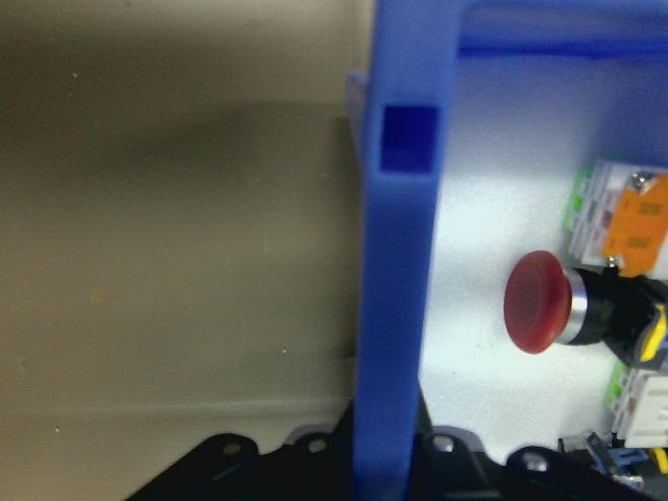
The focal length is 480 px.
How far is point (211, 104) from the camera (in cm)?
24.6
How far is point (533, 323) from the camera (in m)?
0.179
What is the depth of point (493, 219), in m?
0.195
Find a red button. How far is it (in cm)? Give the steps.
Position in the image: (538, 302)
Opposite edges: (538, 251), (538, 353)
Size in pixels = 353 - 251 = 102 px
Actual size ≈ 3.9 cm
Depth = focal length × actual size / size in pixels = 480 × 3.9 / 102 = 18.4 cm
